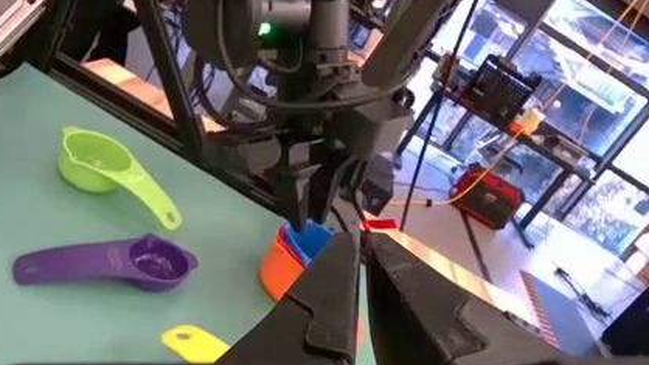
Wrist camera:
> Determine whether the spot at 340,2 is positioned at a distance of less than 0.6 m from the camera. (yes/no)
yes
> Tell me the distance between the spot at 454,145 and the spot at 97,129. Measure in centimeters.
about 352.5 cm
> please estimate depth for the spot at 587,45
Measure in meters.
about 3.617 m
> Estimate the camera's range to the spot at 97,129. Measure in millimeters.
about 557 mm
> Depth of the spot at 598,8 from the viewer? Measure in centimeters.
about 351.9 cm
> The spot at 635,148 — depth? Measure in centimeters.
about 383.8 cm
